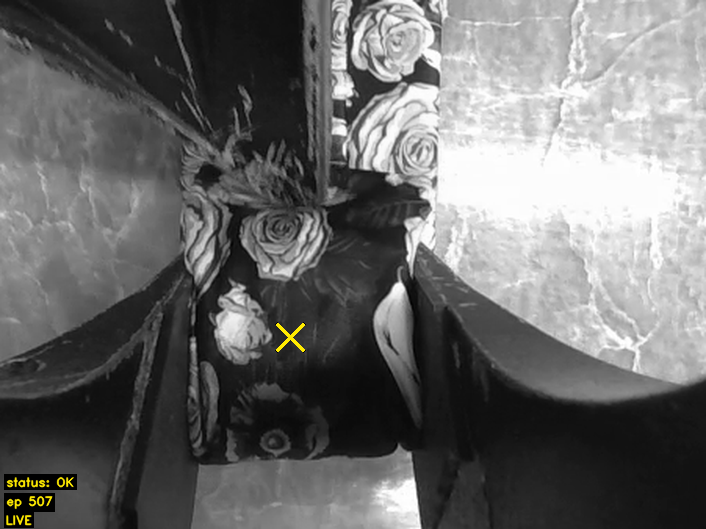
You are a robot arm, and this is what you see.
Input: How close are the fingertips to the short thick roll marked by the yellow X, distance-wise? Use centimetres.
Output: 3.4
